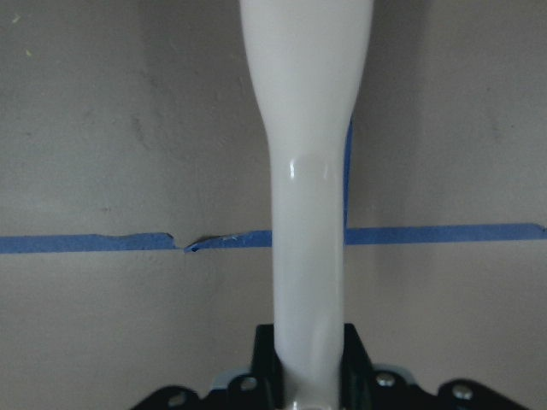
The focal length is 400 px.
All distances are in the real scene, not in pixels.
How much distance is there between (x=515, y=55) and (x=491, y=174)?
5.4 centimetres

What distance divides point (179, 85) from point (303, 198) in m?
0.088

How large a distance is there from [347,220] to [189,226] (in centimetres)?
8.0

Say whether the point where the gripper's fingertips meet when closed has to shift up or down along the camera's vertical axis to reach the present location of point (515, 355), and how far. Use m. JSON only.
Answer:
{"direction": "down", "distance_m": 0.034}

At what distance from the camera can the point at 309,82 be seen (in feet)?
0.379

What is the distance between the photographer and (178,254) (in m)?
0.208

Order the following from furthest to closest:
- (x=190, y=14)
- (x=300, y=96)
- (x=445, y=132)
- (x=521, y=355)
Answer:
1. (x=521, y=355)
2. (x=445, y=132)
3. (x=190, y=14)
4. (x=300, y=96)

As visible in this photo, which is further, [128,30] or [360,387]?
[128,30]

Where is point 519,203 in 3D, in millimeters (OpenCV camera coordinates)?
(123, -1, 199)

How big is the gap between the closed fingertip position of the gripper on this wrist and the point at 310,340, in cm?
4.0

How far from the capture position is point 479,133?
0.183 m

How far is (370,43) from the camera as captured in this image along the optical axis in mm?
166

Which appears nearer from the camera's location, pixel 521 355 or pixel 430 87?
pixel 430 87

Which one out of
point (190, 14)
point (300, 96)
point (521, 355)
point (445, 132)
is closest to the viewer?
point (300, 96)

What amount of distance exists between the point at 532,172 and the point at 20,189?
24.8cm

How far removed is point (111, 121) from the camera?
0.585ft

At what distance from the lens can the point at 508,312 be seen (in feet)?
0.748

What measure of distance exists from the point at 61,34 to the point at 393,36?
138 millimetres

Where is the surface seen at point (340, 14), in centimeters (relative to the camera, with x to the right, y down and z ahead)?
(1.9, -5.5, 11.4)

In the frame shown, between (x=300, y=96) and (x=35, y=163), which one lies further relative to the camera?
(x=35, y=163)

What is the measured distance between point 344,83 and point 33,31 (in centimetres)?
13.3

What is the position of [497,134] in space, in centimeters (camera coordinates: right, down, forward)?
(10.4, -3.3, 18.4)

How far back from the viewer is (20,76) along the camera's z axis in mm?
170

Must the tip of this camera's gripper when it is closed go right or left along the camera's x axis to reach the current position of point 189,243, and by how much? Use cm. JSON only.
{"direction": "left", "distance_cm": 5.6}

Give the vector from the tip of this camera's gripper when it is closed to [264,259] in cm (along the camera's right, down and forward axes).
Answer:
(-1.8, -3.0, 5.0)

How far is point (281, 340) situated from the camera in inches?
4.98

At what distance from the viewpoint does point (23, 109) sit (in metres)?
0.176
